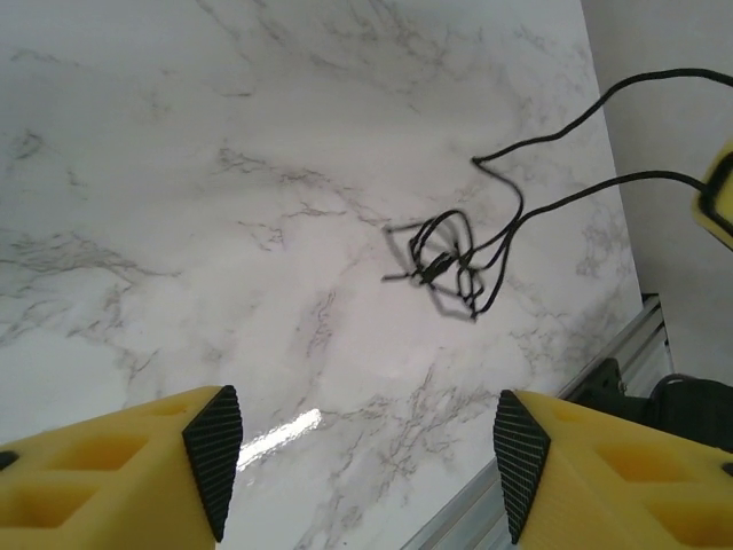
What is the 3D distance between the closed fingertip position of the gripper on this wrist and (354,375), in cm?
18.5

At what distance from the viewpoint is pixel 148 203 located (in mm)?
208

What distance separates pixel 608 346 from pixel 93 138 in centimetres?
55.0

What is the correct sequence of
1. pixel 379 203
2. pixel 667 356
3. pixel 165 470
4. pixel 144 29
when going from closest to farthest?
pixel 165 470
pixel 144 29
pixel 379 203
pixel 667 356

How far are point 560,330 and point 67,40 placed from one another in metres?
0.451

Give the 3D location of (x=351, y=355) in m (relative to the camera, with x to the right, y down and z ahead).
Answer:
(-0.008, 0.050, 0.277)

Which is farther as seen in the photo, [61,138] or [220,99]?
[220,99]

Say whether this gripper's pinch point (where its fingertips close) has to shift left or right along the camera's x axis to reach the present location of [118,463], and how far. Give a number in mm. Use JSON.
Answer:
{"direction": "left", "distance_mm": 41}

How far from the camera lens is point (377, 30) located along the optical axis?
32.0 cm

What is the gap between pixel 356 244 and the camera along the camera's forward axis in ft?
0.948

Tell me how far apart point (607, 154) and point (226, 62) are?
52.9 centimetres

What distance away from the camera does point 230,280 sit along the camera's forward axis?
0.757ft

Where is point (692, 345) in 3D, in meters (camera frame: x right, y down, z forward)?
(0.484, 0.105, 0.652)

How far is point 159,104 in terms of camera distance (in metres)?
0.215

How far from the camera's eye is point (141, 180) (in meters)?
0.207

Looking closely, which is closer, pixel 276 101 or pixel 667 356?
pixel 276 101

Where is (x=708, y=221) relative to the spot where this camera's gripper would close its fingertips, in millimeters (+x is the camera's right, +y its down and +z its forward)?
(88, -43, 19)

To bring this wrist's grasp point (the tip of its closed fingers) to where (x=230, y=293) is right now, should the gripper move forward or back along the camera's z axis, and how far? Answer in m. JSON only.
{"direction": "forward", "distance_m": 0.135}

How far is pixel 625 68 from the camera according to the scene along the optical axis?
24.31 inches

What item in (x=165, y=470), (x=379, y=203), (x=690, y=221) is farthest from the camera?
(x=690, y=221)

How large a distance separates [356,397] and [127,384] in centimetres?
13.2

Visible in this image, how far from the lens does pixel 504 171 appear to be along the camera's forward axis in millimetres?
415

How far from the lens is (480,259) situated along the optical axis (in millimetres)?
375

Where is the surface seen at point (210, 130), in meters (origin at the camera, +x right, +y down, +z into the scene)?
(-0.080, -0.075, 0.231)

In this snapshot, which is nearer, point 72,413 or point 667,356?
point 72,413

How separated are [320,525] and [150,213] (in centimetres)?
19.1

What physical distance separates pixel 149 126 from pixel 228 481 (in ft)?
0.596
